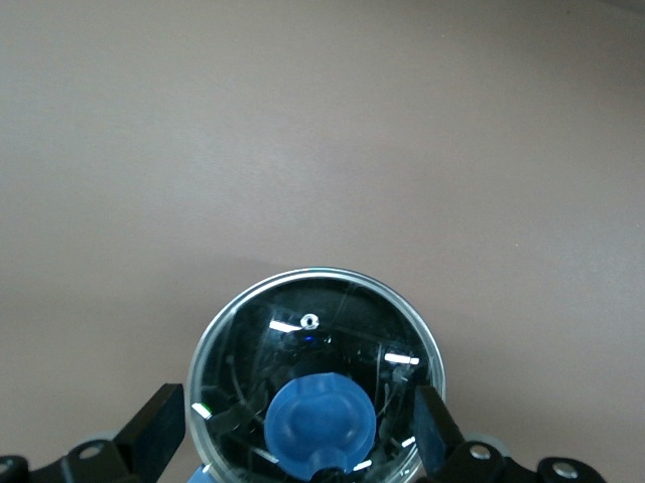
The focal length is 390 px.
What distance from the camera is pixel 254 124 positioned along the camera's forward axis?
34.5 cm

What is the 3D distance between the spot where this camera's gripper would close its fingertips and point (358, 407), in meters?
0.068

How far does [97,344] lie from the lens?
337 millimetres

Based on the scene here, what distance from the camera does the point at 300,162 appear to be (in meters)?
0.347

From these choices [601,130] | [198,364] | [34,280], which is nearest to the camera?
[198,364]

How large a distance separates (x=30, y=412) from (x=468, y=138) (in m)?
0.454

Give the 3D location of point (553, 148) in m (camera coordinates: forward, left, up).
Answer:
(0.360, -0.212, 0.091)

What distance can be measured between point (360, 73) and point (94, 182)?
25.3 cm

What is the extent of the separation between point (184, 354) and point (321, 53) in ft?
0.964

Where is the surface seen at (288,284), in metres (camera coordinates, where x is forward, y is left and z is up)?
(0.266, 0.025, -0.026)

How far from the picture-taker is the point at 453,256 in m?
0.356

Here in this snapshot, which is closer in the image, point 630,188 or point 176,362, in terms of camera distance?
point 176,362

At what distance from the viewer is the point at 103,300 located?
1.107 ft

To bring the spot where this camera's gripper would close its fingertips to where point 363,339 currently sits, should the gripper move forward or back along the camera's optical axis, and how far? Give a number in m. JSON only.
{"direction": "forward", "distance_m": 0.111}

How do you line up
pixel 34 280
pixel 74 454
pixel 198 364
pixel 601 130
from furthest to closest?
pixel 601 130
pixel 34 280
pixel 198 364
pixel 74 454

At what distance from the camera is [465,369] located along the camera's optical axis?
357 millimetres

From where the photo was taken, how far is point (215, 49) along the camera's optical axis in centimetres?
34.2

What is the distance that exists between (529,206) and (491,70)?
130 millimetres

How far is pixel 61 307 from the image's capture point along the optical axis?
335 millimetres

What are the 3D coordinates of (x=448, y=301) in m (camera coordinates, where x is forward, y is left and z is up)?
(0.356, -0.113, -0.051)

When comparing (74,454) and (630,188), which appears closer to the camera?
(74,454)

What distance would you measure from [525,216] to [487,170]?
2.21 inches

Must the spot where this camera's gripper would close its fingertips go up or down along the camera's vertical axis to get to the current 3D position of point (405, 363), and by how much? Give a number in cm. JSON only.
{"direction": "down", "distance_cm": 2.1}

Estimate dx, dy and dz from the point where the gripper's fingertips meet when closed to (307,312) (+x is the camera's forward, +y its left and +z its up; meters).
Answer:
(0.114, 0.002, 0.015)

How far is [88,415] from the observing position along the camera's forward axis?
33.7cm

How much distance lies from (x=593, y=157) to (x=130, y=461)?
1.384ft

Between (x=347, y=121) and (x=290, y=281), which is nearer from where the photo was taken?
(x=290, y=281)
